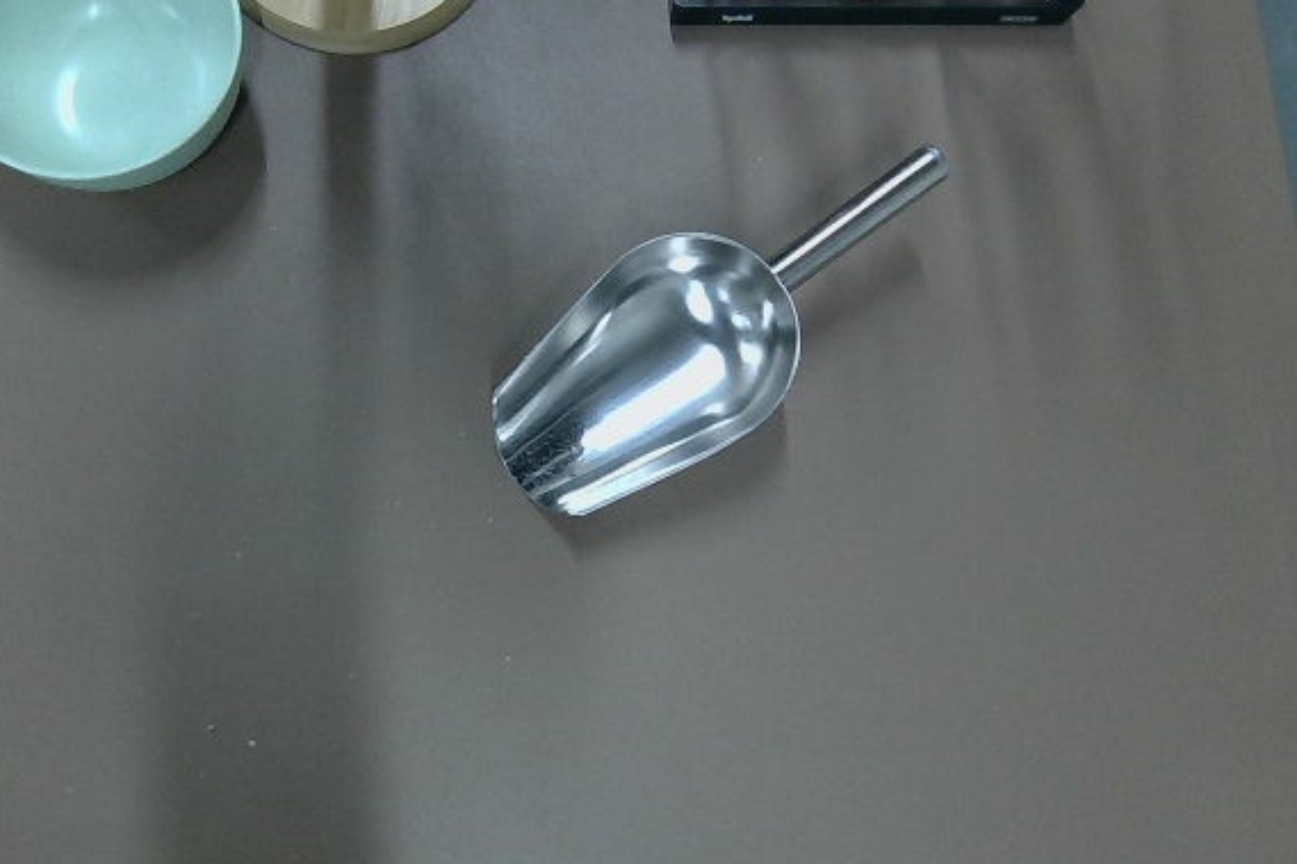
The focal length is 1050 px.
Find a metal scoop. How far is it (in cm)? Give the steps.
Position in the image: (650, 372)
Edge pixels: (650, 240), (792, 381)
Size in pixels = √((792 - 650)² + (381 - 240)²) = 200 px
True size ≈ 9.1 cm
Depth = focal length · true size / size in pixels = 1050 · 9.1 / 200 = 47.8 cm
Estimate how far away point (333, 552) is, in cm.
48.2
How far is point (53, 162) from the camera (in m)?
0.491
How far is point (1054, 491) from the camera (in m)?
0.503
